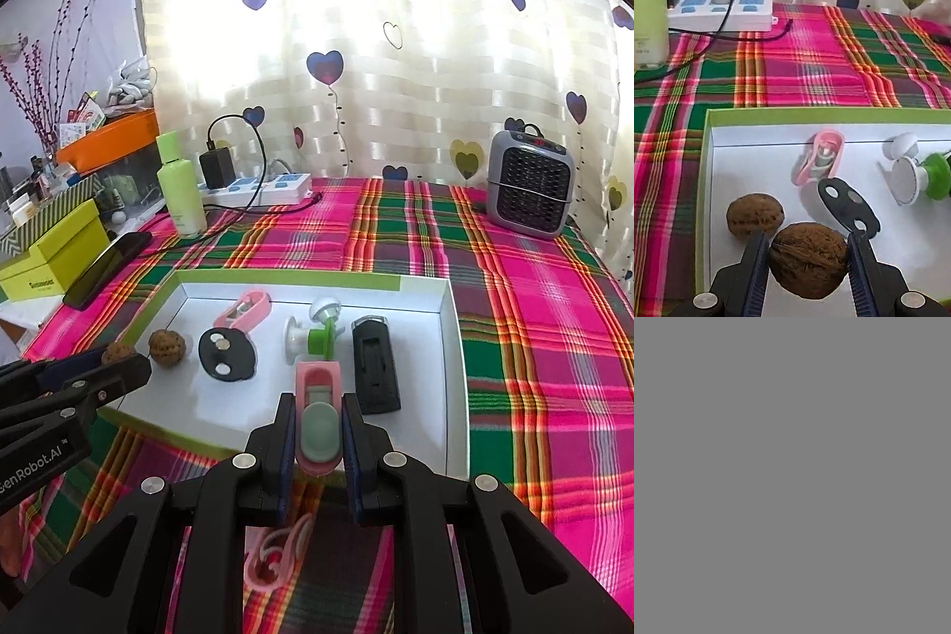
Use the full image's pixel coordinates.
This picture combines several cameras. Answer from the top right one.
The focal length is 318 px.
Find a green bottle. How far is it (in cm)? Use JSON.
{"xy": [645, 7], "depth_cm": 25.1}
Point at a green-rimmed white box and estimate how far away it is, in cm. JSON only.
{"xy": [833, 117], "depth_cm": 22.8}
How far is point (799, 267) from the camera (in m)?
0.106
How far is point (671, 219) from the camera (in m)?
0.183
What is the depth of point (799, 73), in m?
0.311
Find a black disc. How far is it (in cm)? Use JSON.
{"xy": [849, 208], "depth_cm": 18.3}
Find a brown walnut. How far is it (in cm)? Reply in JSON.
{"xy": [808, 260], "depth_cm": 10.6}
